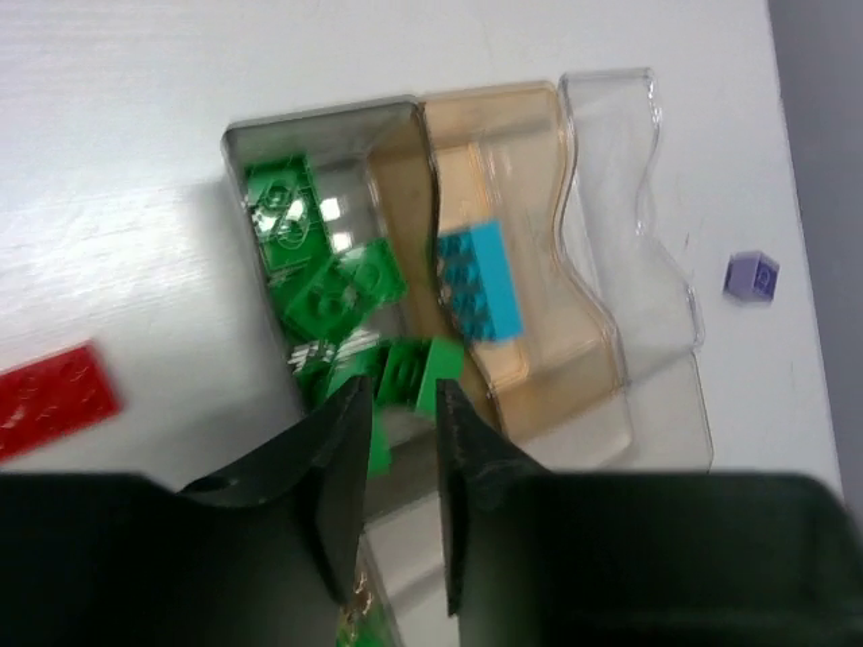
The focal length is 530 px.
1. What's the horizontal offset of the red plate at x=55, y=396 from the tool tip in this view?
For the fingers to line up with the red plate at x=55, y=396, the hand should shift 5 inches to the left.
